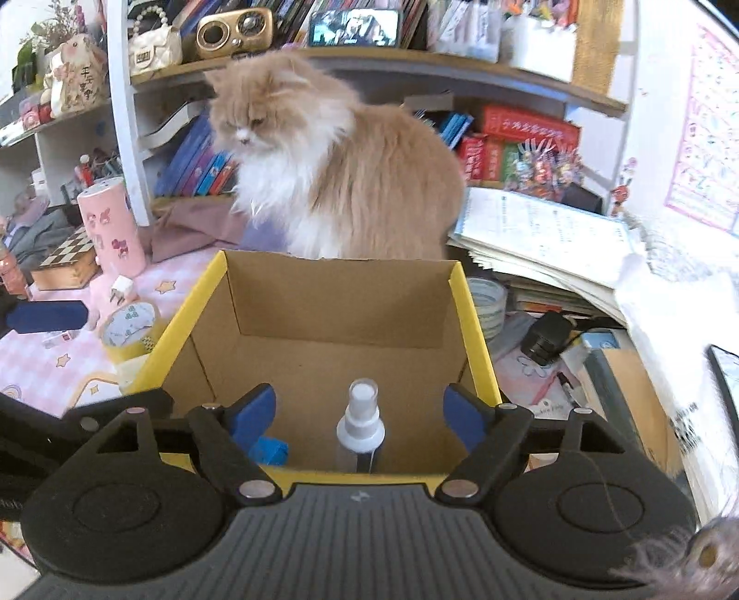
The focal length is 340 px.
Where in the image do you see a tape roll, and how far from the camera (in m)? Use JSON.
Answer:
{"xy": [130, 327], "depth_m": 0.376}

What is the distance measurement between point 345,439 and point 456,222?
301 mm

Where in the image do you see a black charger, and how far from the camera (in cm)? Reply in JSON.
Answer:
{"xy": [547, 338], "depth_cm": 36.4}

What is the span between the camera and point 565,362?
1.193 feet

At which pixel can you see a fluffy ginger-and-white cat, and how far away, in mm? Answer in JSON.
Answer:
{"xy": [332, 171], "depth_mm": 359}

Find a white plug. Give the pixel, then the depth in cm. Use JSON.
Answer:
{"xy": [121, 288], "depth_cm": 41.8}

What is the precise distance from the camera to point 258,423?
11.1 cm

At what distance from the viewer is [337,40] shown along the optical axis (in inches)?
17.01

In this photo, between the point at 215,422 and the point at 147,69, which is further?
the point at 147,69

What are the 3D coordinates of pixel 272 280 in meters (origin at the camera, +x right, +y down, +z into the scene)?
(-0.088, -0.027, 0.345)

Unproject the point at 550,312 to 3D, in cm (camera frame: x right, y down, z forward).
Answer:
(24.9, 0.7, 39.8)

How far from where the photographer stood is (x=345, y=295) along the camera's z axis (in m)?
0.35

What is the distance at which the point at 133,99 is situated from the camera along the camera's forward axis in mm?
471

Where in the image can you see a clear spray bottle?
(360, 423)

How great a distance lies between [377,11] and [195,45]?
341 millimetres

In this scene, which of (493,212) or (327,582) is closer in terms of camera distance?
(327,582)

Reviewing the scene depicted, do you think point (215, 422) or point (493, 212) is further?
point (493, 212)

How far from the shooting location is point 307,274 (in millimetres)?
339

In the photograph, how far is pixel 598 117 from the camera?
48.7 centimetres

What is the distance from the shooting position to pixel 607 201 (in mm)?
496

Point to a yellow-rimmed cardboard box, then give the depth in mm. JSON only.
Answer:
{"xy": [472, 323], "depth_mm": 258}

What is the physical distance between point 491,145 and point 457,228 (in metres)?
0.33

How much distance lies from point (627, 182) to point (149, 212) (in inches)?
37.63
